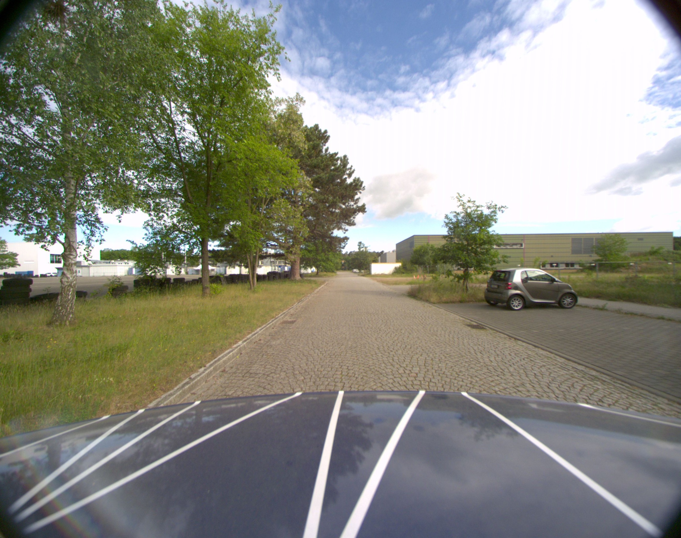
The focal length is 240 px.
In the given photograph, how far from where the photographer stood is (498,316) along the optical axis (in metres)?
8.60

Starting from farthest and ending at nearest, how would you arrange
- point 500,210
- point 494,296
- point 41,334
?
1. point 500,210
2. point 494,296
3. point 41,334

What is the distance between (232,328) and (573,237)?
86363mm

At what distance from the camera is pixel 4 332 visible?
5.40 m

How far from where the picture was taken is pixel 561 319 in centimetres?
776

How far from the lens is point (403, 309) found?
10.1 meters

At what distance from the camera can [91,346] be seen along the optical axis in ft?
14.1

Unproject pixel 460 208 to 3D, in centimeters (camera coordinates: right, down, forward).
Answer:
(623, -330, 1254)

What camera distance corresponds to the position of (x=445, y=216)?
1283cm

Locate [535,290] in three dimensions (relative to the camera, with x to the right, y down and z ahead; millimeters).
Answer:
(7027, 668, 8686)

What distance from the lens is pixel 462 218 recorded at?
12.8 metres

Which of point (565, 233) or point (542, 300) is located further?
point (565, 233)

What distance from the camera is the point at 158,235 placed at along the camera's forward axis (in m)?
11.4

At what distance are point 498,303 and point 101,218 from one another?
39.5 ft

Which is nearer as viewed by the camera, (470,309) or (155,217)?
(470,309)

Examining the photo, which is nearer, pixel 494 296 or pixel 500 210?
pixel 494 296

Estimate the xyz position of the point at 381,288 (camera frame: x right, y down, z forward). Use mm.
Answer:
(3296, 1422, 19778)

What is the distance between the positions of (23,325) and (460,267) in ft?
50.3

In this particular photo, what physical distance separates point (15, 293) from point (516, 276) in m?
17.0

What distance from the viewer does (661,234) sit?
62488 millimetres

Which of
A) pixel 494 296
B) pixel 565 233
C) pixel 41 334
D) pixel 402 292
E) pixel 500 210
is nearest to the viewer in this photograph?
pixel 41 334

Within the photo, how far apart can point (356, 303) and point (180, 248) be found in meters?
8.55

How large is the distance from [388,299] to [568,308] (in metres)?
7.23
